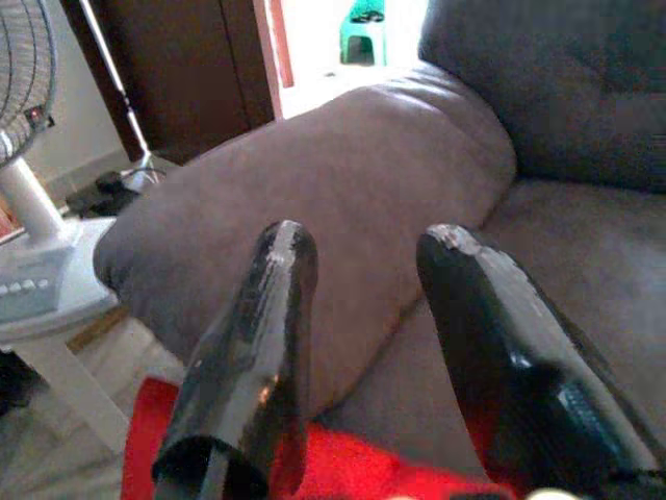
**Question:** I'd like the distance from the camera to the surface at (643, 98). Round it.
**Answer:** 51 centimetres.

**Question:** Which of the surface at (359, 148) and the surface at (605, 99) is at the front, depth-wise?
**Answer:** The surface at (359, 148).

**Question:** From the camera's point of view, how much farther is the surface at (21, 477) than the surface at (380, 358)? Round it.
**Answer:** 46 centimetres.

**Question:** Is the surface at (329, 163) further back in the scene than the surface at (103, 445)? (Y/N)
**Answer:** N.

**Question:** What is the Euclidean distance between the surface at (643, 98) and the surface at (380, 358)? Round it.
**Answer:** 46 centimetres.

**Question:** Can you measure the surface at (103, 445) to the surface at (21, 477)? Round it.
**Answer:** 15 centimetres.

